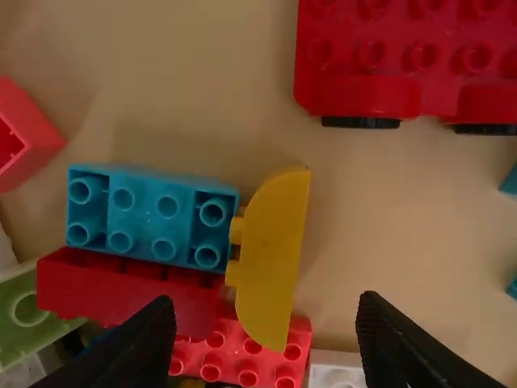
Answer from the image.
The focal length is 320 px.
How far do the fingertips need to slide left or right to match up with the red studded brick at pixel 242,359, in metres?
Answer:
Left 0.010 metres.
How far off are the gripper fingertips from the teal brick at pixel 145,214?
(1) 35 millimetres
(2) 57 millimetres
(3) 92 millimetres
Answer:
2
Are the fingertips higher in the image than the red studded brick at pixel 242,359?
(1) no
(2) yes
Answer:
2
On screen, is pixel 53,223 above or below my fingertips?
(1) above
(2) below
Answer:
1
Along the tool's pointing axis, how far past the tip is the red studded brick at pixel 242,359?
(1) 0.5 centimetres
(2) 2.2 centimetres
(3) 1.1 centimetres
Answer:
2
